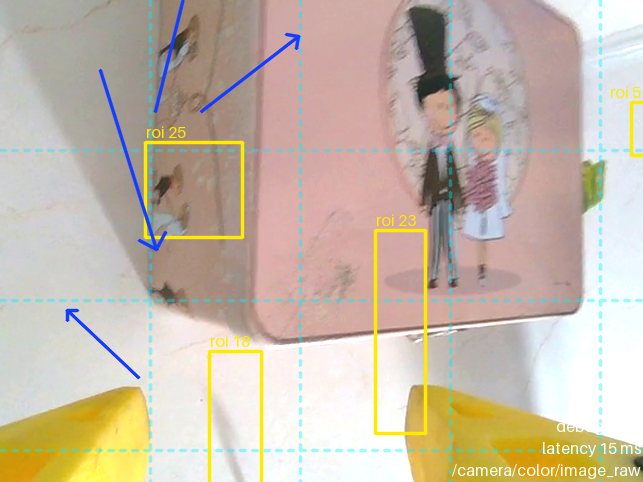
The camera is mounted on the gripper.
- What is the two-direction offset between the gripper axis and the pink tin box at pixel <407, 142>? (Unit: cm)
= 5.6 to the right; 1.5 up
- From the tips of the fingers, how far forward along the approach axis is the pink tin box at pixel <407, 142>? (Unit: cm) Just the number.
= 13.4
